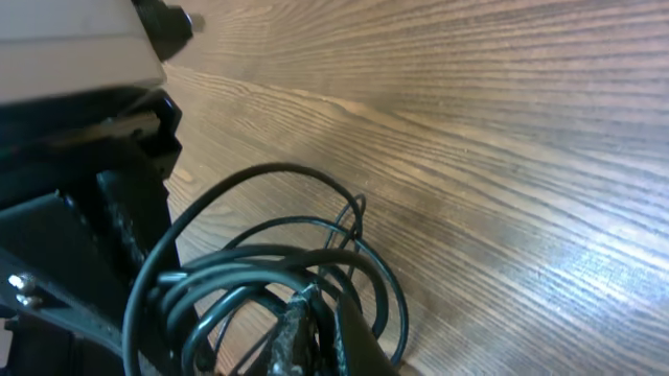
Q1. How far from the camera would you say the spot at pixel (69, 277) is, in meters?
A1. 0.098 meters.

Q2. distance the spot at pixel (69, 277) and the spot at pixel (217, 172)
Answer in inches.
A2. 15.0 inches.

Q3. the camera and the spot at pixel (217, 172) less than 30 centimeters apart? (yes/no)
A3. No.

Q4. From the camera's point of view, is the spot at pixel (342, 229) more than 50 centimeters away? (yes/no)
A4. No.

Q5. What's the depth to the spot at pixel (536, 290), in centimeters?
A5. 19.3 centimeters.

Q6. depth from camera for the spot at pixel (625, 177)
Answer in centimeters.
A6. 18.1 centimeters.

